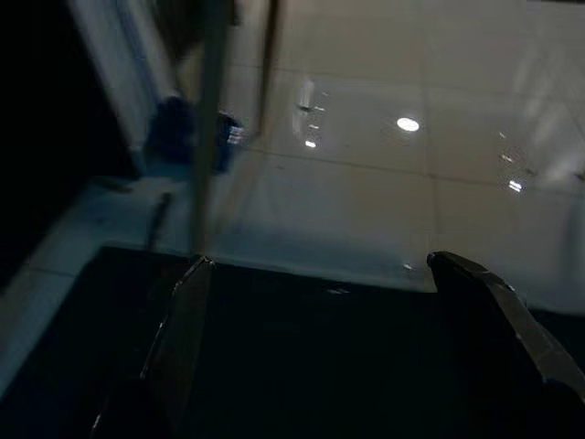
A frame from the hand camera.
How far does the spot at pixel (318,273) lie from the point of view of this shot? In millimetres, please. Answer in a sentence.
The spot at pixel (318,273) sits about 986 millimeters away.

The spot at pixel (18,415): less than 1100 millimeters from camera? (yes/no)
Yes

Tell me how far into the scene the spot at pixel (143,253) sits, measured from the camera. In millimetres, please. Tell me briefly.
1019 millimeters, roughly.

distance from camera to the spot at pixel (73,17)? In millimetres, please. Tell me briefly.
Roughly 865 millimeters.

The spot at pixel (51,270) is how far from the spot at pixel (18,415)? In millimetres, please. Tell me briefly.
Around 347 millimeters, point to point.

Which of the spot at pixel (51,270) or the spot at pixel (211,127) is the shorter distance from the camera? Tell me briefly.
Should be the spot at pixel (211,127).

What's the camera's distance to the spot at pixel (116,83)? In millimetres, please. Answer in a sentence.
The spot at pixel (116,83) sits about 1028 millimeters away.

Find the real distance, not the image one, between the spot at pixel (211,127) and the spot at pixel (318,273). In millimetres, please. Tell me briefly.
~483 millimeters

